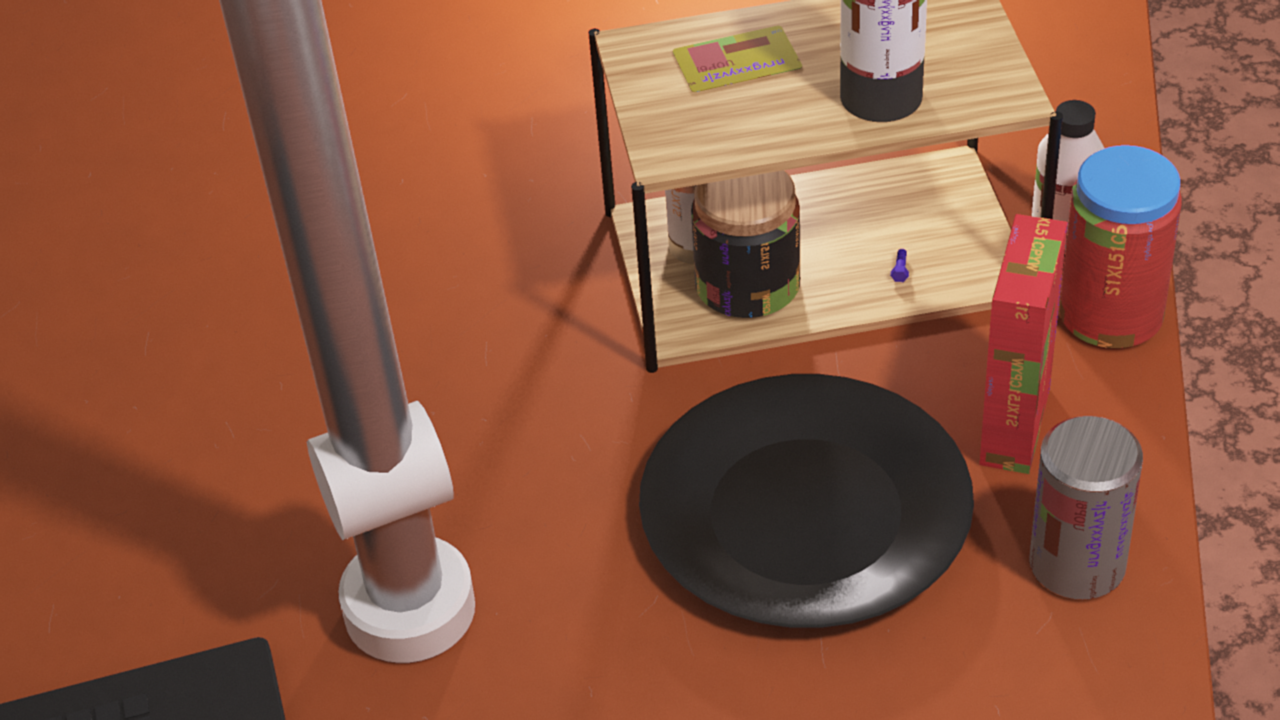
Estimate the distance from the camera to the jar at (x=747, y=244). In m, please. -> Approx. 1.68 meters
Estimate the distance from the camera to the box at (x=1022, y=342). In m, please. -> Approx. 1.53 meters
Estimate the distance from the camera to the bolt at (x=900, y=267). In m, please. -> Approx. 1.75 meters
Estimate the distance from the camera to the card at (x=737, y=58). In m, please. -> Approx. 1.68 meters
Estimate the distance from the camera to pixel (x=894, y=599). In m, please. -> Approx. 1.53 meters
